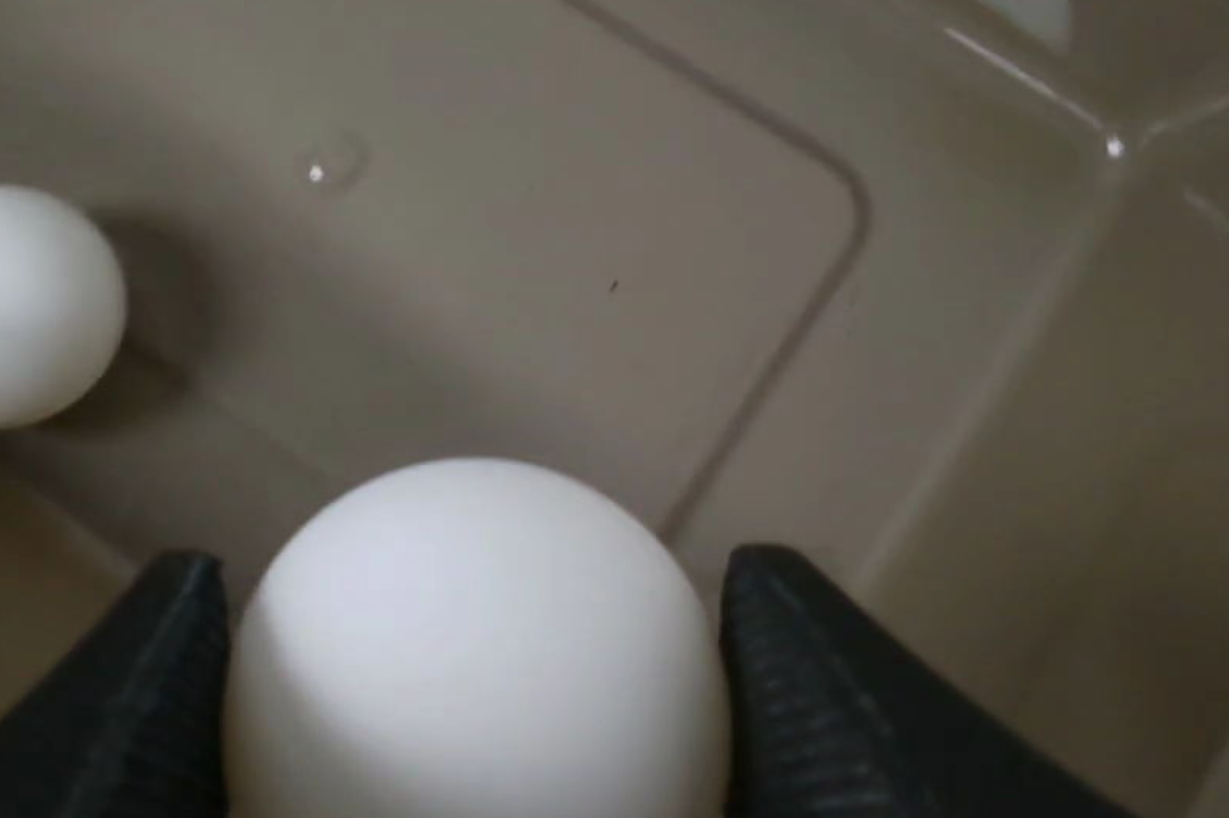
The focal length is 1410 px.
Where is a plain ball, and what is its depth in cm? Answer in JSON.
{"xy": [480, 681], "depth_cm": 9.6}
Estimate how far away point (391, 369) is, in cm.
24.9
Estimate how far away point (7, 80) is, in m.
0.26
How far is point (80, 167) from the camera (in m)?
0.26
